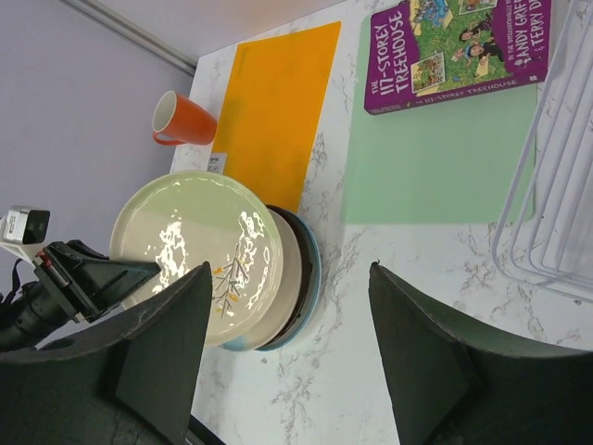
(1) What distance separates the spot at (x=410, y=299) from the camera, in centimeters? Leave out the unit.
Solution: 10.2
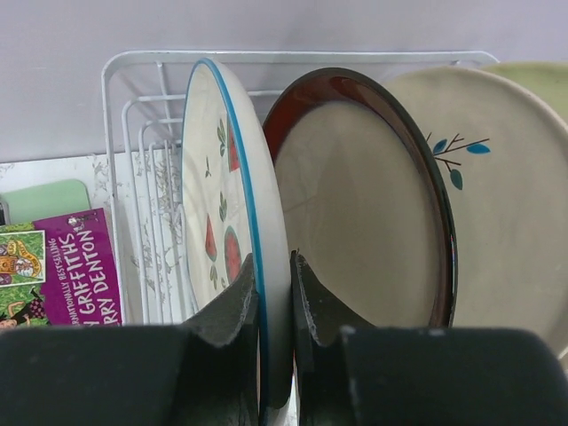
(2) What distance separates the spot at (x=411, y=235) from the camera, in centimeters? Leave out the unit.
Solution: 15.2
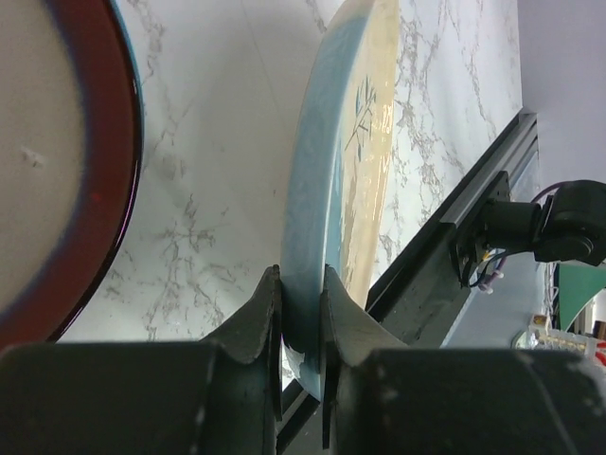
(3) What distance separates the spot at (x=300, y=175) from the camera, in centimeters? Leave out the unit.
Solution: 11.3
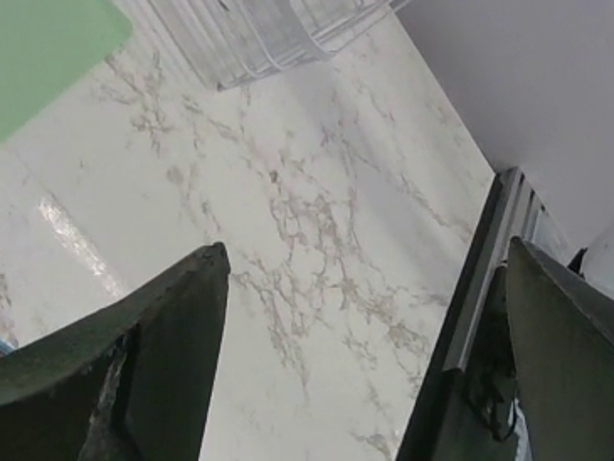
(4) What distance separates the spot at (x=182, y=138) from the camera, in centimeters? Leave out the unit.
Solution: 46.8
